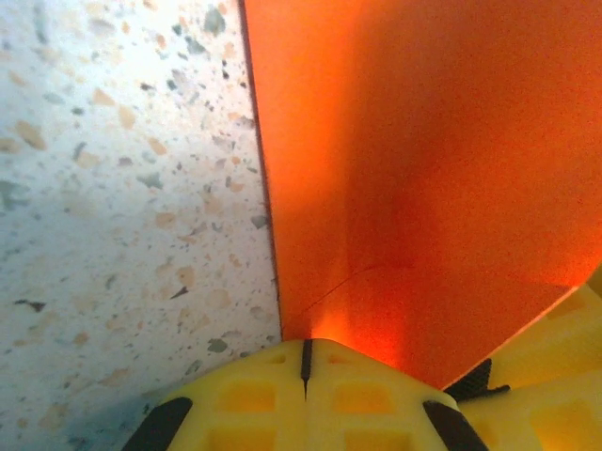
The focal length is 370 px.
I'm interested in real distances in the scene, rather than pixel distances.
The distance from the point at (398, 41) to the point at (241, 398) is three inches.
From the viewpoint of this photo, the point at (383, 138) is three inches away.
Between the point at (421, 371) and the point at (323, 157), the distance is two inches.
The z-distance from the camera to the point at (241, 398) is three inches.
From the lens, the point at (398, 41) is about three inches away.
